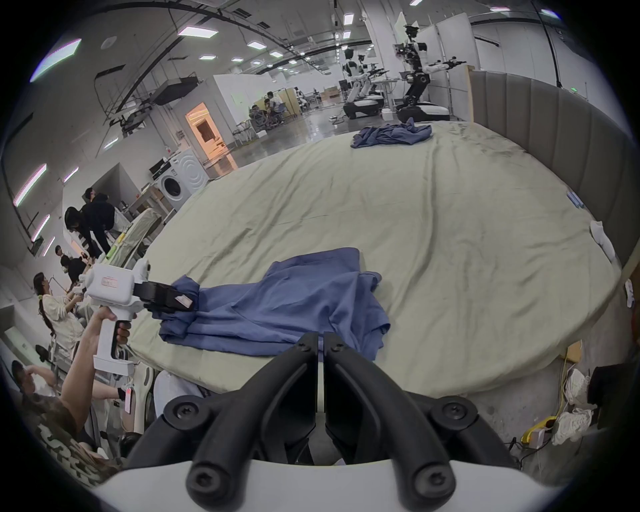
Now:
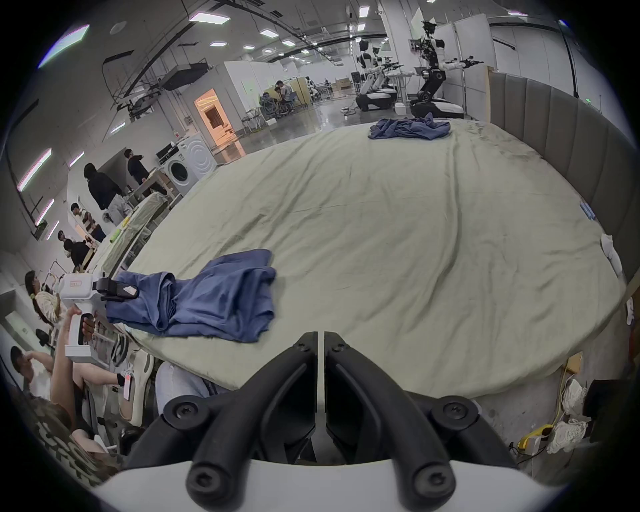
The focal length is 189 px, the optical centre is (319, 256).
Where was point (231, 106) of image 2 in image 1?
[221, 119]
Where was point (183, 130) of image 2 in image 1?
[175, 145]
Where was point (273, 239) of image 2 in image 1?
[258, 251]
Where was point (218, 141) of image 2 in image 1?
[210, 154]
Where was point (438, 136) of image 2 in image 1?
[419, 140]
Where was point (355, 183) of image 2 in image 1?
[335, 193]
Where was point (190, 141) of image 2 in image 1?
[182, 156]
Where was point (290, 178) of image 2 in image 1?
[276, 192]
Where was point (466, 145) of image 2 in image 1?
[447, 147]
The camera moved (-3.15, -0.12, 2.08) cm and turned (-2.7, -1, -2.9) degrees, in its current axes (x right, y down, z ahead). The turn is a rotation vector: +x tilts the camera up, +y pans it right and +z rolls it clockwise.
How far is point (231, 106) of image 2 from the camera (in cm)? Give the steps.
Match in image 1: (221, 119)
Lens distortion: too large to triangulate
Depth by eye ≈ 489.4 cm
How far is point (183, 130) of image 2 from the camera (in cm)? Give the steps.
Match in image 1: (175, 145)
Lens distortion: too large to triangulate
Depth by eye ≈ 491.1 cm
